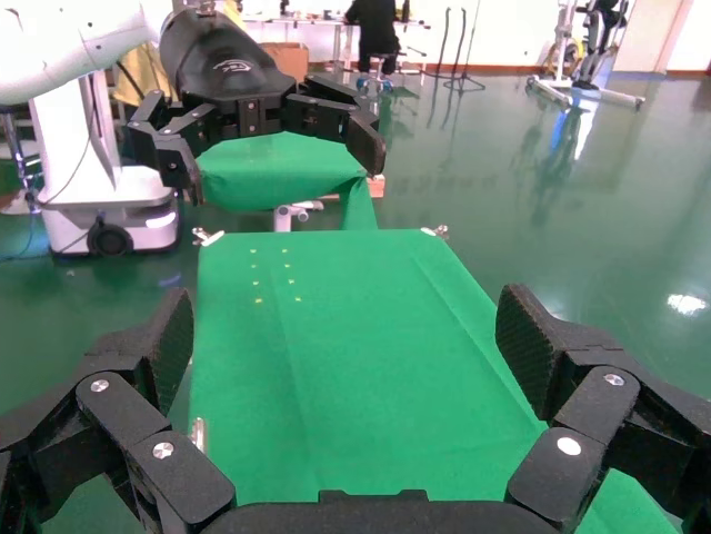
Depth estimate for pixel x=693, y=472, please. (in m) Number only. 0.10
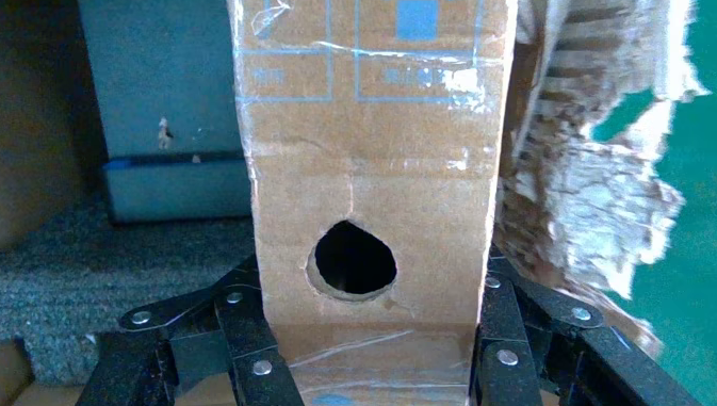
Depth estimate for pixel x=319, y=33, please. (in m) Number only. 0.08
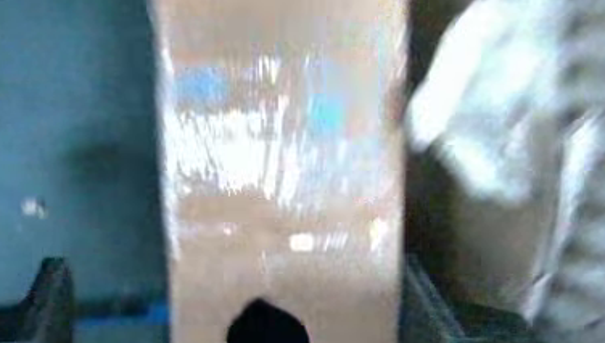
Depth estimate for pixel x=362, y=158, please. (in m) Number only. 0.15
